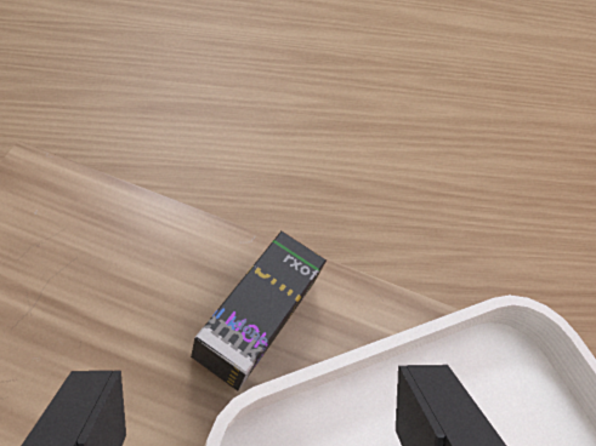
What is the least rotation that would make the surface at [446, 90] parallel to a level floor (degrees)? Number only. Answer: 0
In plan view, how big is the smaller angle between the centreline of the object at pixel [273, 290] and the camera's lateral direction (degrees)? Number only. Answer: 59
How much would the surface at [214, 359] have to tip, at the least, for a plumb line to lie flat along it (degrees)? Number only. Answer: 1
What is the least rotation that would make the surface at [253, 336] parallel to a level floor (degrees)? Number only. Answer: 0
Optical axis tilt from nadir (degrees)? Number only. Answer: 37
